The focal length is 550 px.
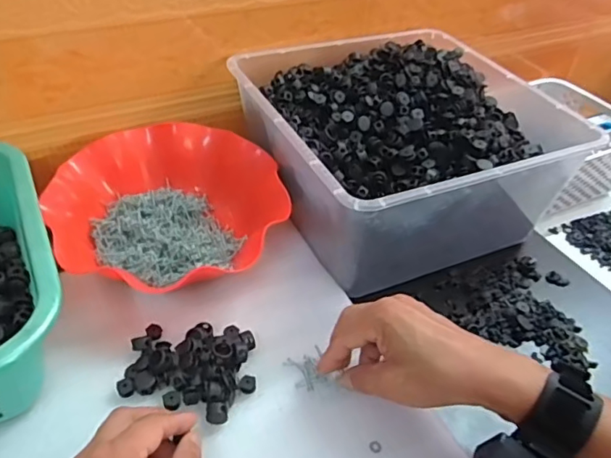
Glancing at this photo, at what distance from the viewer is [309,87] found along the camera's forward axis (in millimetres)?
623

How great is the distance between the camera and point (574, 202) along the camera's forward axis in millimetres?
858

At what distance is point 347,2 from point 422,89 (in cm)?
15.1

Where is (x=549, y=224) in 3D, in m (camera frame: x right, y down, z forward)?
(0.366, -0.007, 0.831)

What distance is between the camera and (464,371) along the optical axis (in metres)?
0.375

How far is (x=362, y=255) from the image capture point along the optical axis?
0.500m

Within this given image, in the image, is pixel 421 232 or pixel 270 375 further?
pixel 421 232

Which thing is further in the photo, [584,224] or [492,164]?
[584,224]

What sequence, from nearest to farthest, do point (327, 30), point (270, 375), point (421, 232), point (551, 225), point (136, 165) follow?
point (270, 375) → point (421, 232) → point (136, 165) → point (327, 30) → point (551, 225)

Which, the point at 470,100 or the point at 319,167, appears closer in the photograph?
the point at 319,167

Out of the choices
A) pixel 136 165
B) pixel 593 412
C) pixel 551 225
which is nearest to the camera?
pixel 593 412

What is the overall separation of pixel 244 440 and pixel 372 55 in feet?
1.476

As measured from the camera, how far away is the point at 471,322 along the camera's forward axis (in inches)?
20.66

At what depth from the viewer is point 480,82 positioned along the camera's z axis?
0.662 meters

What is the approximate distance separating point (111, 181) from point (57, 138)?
7.7 cm

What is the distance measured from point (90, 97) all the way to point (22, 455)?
0.360 meters

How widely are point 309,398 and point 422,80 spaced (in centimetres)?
37.9

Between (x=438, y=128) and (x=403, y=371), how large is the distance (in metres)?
0.302

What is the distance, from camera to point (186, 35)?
594 mm

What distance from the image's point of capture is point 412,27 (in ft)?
2.435

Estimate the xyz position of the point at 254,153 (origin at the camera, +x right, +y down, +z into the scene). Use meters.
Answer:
(-0.055, -0.083, 0.601)

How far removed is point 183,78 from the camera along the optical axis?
24.56 inches

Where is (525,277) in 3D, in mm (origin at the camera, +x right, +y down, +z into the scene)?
(235, 51, 590)
